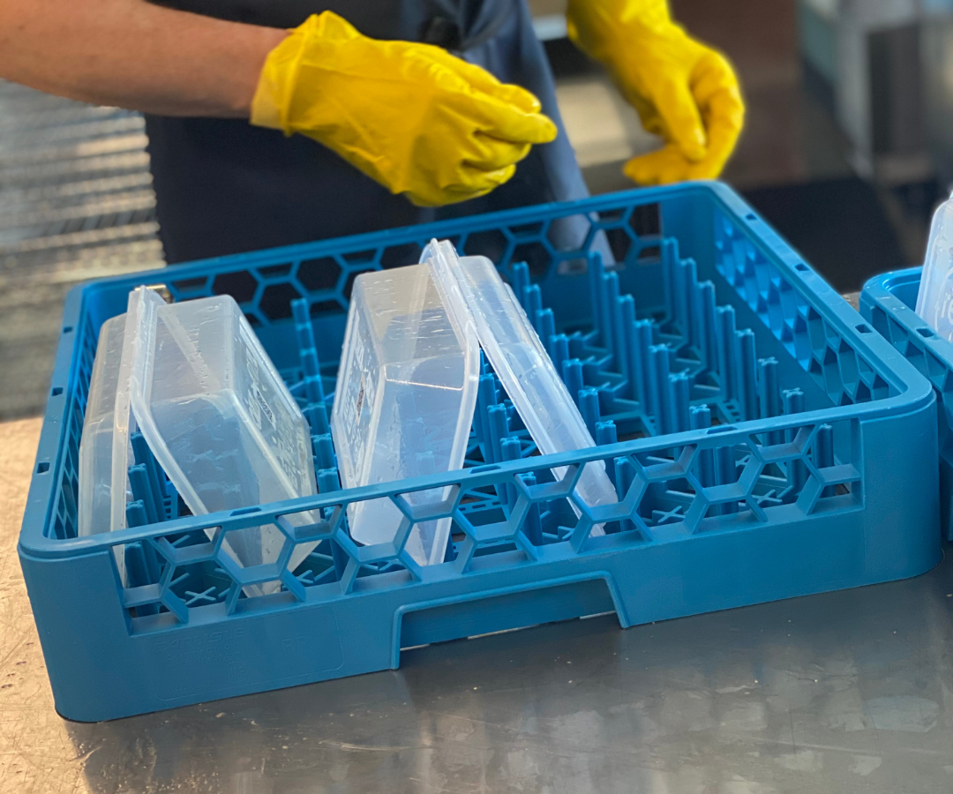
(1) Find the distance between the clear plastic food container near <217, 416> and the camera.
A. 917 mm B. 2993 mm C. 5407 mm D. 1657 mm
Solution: A. 917 mm
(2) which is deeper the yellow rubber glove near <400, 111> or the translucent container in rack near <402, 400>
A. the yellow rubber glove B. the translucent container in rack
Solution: A. the yellow rubber glove
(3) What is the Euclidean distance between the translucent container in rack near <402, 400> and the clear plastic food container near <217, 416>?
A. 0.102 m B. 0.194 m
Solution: A. 0.102 m
